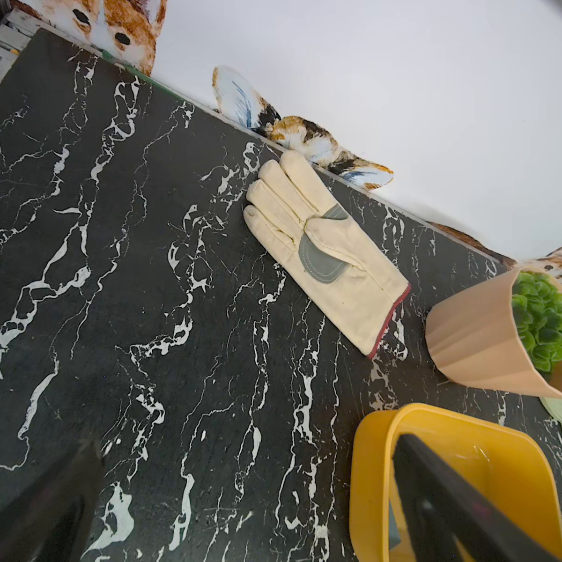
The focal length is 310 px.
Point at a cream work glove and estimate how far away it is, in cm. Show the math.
Location: (297, 219)
Edge pixels: (259, 173), (386, 324)
Apparent size = √((386 - 259)² + (324 - 173)²) = 197 px
Actual size ≈ 24.2 cm
Depth = focal length × actual size / apparent size = 310 × 24.2 / 197 = 38.1 cm
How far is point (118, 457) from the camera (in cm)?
26.4
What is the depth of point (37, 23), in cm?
36.9
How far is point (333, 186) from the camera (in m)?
0.452
